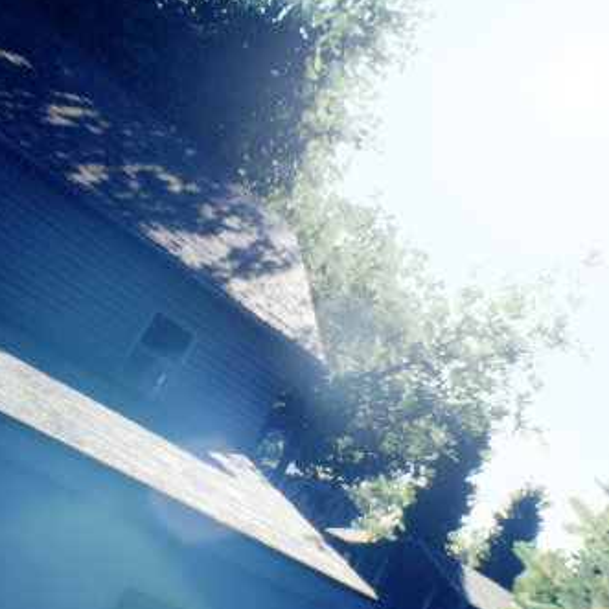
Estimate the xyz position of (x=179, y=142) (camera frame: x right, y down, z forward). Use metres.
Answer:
(-3.33, -4.10, 16.24)

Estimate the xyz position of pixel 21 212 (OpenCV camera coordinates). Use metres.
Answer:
(-4.66, -1.44, 9.86)

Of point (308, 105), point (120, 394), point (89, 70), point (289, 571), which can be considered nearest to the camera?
point (289, 571)

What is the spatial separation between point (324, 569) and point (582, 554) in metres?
47.9

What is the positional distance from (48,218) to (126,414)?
400cm

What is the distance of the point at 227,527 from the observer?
5919mm

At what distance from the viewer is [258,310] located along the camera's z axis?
11870 mm

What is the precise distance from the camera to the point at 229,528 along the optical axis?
594cm

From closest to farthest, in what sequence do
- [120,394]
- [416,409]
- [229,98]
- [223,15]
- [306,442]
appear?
[120,394] → [416,409] → [229,98] → [223,15] → [306,442]

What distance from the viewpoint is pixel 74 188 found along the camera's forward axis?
32.5 ft

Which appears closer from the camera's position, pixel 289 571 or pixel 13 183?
pixel 289 571

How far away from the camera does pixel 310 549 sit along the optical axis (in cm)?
711

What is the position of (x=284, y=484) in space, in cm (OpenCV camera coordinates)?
(-247, 2105, 6573)

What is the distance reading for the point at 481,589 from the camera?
37.0 metres

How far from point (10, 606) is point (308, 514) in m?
64.9

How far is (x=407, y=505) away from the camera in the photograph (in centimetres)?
4829

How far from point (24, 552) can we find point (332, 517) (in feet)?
234

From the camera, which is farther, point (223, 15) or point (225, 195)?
point (223, 15)

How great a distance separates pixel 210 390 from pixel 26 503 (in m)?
6.28

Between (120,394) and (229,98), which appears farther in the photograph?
(229,98)

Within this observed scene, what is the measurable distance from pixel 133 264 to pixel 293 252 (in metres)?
6.61

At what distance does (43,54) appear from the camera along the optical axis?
1346 centimetres

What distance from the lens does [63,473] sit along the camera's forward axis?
520cm
